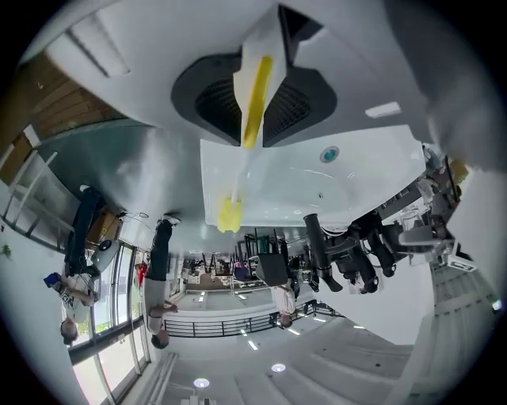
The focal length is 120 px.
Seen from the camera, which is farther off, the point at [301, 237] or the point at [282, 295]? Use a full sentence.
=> Out of the point at [301, 237] and the point at [282, 295], the one further from the camera is the point at [301, 237].
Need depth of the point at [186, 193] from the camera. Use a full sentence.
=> Seen from the camera, the point at [186, 193] lies at a depth of 991 mm.
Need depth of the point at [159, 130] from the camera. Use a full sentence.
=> Measured from the camera, the point at [159, 130] is 516 mm away.
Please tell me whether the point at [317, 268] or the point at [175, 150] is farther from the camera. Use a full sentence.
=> Comparing how far the point at [317, 268] and the point at [175, 150] are from the camera, the farther is the point at [175, 150].
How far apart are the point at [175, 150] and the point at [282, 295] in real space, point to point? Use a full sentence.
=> The distance of the point at [175, 150] from the point at [282, 295] is about 2359 mm.
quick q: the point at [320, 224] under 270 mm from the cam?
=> No
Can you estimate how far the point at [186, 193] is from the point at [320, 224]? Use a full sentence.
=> The straight-line distance between the point at [320, 224] and the point at [186, 193] is 1034 mm.
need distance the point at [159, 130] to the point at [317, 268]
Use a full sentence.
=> The point at [317, 268] lies at a distance from the point at [159, 130] of about 944 mm.
